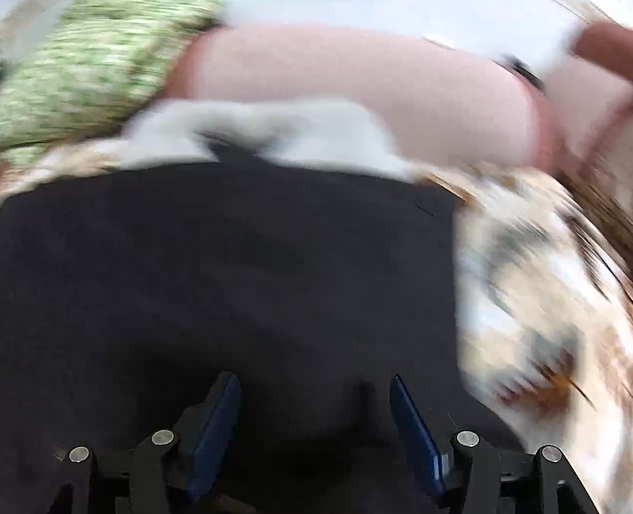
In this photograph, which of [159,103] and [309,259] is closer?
[309,259]

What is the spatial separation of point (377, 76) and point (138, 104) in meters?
0.400

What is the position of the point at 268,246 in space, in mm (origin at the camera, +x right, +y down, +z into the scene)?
(-26, -6, 164)

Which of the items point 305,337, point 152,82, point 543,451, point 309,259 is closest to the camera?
point 543,451

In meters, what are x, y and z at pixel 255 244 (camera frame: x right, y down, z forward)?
(-0.033, -0.007, 0.164)

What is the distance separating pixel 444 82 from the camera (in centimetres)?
44.0

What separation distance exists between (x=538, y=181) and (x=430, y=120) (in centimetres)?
24.5

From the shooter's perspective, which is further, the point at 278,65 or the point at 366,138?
the point at 278,65

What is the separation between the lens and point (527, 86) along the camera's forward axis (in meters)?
0.469

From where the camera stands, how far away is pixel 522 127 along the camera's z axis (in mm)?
450

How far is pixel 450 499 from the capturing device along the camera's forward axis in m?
0.054

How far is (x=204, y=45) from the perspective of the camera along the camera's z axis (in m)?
0.445

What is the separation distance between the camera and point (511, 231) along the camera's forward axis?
0.337 metres

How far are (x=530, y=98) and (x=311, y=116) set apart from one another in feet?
1.635

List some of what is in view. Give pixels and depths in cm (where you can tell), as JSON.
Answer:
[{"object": "blanket", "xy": [568, 303], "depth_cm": 23.9}, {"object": "black garment", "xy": [220, 263]}]

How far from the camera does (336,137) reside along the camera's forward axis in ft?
0.967

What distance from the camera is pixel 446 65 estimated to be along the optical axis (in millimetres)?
443

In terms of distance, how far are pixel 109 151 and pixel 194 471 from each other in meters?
0.553
